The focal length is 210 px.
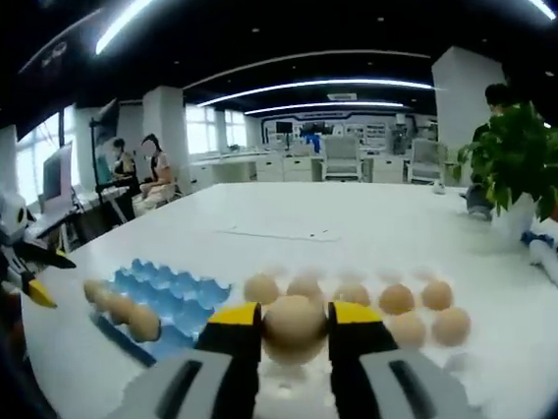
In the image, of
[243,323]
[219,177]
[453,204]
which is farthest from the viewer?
[219,177]

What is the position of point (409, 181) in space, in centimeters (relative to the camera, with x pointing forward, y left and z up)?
(211.6, -156.1, 33.8)

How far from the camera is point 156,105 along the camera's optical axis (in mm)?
3313

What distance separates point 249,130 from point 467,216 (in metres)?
6.19

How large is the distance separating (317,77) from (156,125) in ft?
12.11

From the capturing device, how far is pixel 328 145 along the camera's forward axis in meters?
2.33

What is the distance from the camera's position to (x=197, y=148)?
5.18 m

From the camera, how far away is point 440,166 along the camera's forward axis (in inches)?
76.38

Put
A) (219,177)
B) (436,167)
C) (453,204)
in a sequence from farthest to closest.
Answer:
1. (219,177)
2. (436,167)
3. (453,204)

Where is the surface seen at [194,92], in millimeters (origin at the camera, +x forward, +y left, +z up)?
(4337, 2225, 2936)

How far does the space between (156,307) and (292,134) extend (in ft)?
19.50

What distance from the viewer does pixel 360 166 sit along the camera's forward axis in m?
2.30

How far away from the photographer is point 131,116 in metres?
3.58

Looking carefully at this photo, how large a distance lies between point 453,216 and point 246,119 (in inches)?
248.45

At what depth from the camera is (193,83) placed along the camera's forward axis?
365.4 centimetres

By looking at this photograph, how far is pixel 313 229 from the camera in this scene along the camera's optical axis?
47.8cm

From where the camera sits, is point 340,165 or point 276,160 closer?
point 340,165

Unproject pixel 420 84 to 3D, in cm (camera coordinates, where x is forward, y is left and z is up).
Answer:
(331.9, -327.1, 297.7)

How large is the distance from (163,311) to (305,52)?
4.10 metres

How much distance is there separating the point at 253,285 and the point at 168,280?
15.9cm

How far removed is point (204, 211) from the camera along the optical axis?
688 mm

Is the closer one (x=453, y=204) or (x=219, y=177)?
(x=453, y=204)
